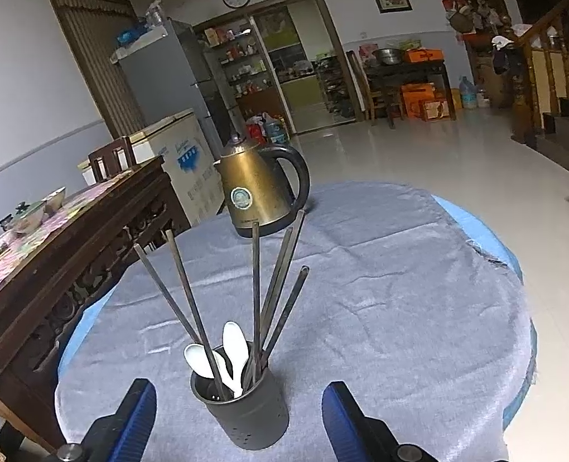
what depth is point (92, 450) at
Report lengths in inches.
2.7 in

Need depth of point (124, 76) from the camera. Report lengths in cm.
284.8 cm

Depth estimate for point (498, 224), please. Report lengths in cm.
160.4 cm

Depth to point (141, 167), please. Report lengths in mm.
1064 mm

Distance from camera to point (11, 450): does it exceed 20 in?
yes

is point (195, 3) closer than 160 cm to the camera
no

